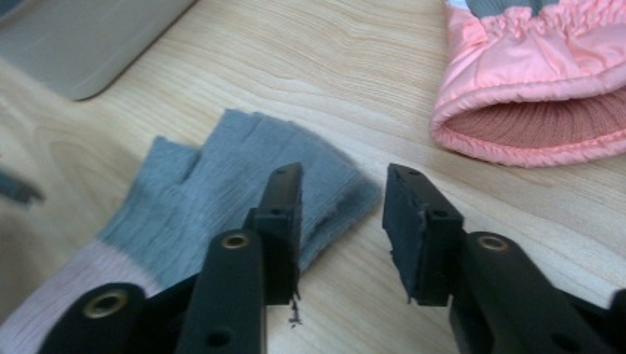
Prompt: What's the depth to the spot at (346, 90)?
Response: Approximately 199 mm.

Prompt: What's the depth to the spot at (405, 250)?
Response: Approximately 88 mm.

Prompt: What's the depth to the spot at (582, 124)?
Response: Approximately 134 mm.

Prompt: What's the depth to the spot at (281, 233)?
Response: Approximately 74 mm.

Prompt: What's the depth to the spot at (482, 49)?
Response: Approximately 146 mm.

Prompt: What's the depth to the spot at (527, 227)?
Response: Approximately 142 mm.

